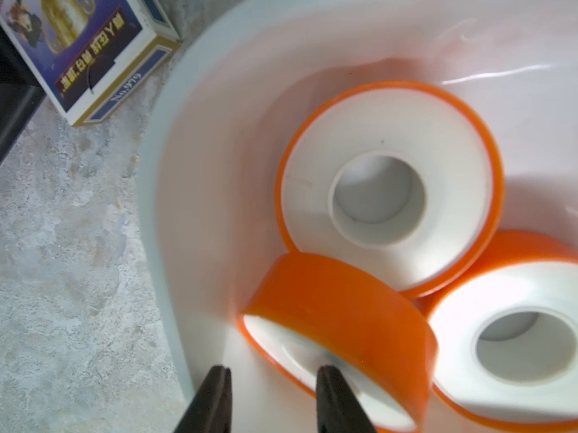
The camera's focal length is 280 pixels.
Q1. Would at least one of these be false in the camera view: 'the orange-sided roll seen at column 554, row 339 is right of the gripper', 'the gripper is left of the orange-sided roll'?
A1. no

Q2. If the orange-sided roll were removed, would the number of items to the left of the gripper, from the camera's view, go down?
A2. no

